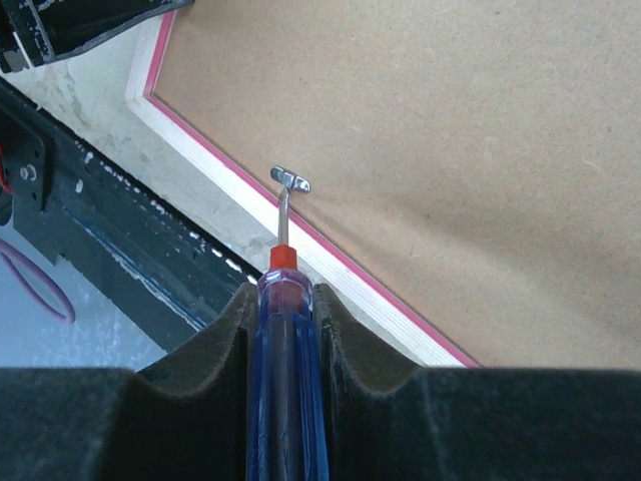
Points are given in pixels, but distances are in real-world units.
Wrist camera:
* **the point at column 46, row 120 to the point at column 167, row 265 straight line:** 15.4cm
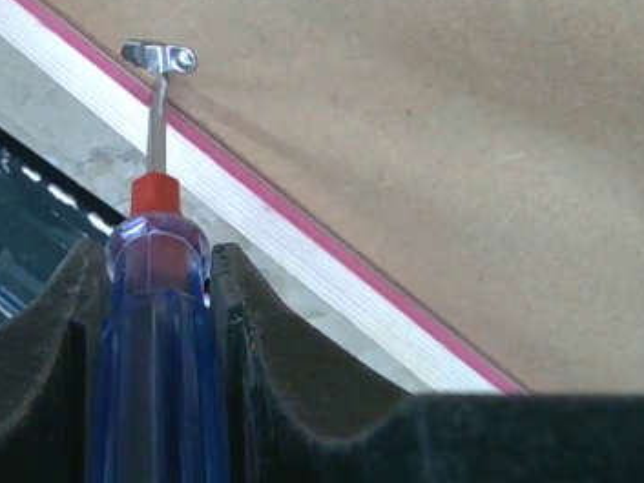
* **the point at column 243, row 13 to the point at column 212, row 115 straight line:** 3.2cm
